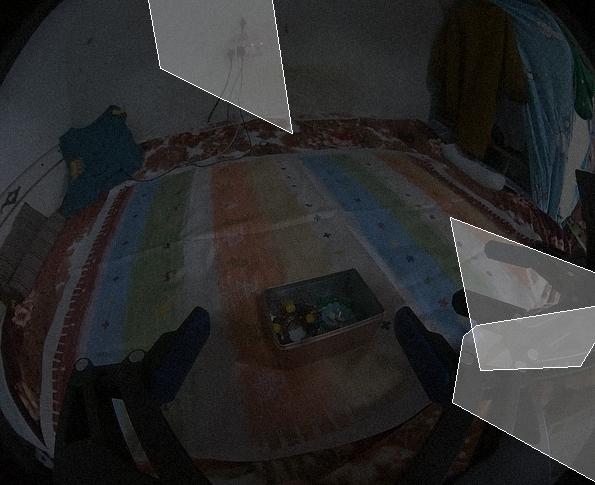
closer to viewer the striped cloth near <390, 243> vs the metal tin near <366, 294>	The metal tin.
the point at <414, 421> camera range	19.0 centimeters.
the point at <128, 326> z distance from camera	28.2 centimeters.
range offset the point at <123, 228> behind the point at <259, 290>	9.9 centimeters.
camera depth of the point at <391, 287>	37.3 centimeters.
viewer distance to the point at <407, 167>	84.0 centimeters.
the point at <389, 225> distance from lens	52.3 centimeters.
